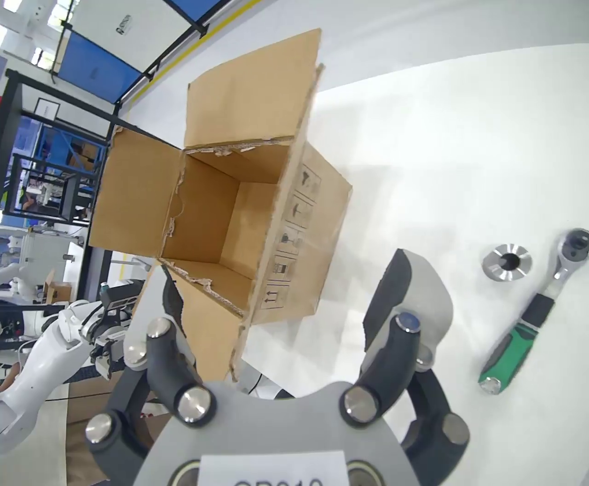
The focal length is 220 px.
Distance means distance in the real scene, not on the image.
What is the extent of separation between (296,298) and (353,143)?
0.291 metres

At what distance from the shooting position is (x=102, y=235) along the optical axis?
395 mm

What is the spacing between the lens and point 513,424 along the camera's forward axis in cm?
22.4

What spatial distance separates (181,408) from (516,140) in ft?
1.351

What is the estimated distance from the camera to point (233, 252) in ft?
1.743

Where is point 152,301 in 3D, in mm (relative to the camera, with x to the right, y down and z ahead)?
(-58, 26, 93)

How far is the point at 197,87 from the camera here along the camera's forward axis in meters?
0.421

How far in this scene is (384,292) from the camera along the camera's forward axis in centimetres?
9.2

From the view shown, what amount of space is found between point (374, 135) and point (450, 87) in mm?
123

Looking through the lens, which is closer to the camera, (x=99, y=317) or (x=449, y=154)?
(x=449, y=154)

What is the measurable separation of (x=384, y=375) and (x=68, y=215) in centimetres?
177.8

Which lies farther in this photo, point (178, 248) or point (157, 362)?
point (178, 248)

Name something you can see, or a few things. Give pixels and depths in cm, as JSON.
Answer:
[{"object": "small round silver metal socket", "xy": [508, 262], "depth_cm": 22.3}]

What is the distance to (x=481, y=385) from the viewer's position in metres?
0.237

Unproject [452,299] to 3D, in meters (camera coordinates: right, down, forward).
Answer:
(0.210, 0.079, 0.283)

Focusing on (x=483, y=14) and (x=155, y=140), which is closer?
(x=155, y=140)

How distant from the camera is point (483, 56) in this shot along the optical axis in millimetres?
287

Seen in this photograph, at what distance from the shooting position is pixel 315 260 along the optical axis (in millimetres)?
355
